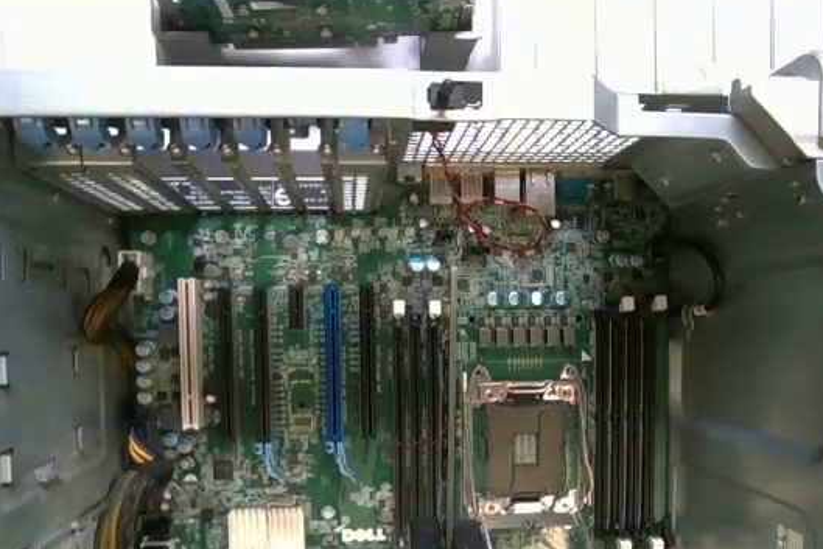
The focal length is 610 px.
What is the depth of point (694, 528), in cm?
35.9
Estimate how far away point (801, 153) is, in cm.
22.8
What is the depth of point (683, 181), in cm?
29.0
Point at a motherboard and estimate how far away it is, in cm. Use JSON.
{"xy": [352, 377], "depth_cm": 36.6}
